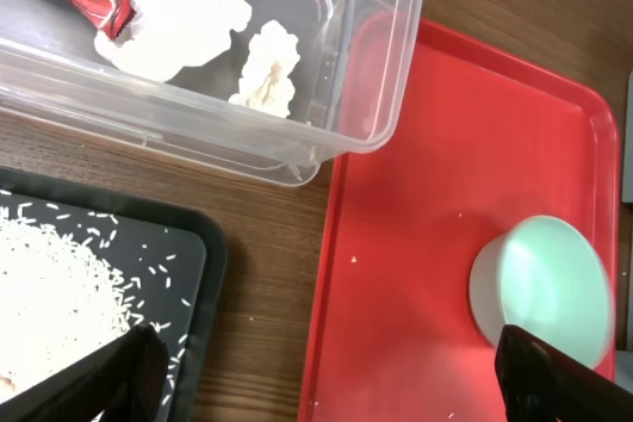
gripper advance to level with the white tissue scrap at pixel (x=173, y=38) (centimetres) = 19
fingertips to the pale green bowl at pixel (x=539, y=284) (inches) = 12
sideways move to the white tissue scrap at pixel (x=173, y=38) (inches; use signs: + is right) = -4
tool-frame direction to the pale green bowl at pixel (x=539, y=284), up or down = down
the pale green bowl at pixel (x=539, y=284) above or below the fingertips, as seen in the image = above
